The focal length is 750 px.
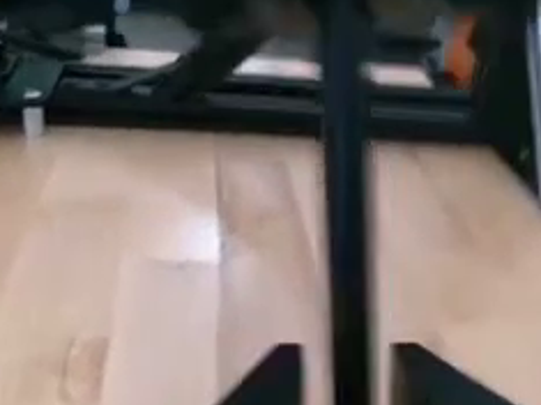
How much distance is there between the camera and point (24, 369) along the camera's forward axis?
0.891 feet

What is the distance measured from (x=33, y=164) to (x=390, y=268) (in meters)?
0.212

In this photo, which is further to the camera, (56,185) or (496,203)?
(496,203)

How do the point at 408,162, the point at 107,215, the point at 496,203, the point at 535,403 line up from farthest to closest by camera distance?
the point at 408,162, the point at 496,203, the point at 107,215, the point at 535,403

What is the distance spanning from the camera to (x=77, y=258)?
34.3cm

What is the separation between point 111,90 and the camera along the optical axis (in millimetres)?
488

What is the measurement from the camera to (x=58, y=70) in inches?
19.68

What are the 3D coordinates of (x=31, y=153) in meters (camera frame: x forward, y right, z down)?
(0.444, -0.141, -0.029)

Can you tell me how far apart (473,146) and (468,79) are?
53mm

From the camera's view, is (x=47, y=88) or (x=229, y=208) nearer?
(x=229, y=208)

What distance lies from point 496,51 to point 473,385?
1.474ft

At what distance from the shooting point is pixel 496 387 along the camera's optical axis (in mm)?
287

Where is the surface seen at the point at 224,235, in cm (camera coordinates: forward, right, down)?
(37.6, -2.3, 1.7)

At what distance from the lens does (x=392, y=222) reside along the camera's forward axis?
16.05 inches

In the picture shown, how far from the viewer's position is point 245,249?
36.6 centimetres

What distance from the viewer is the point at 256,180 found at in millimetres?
441

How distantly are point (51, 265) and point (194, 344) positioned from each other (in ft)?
0.277
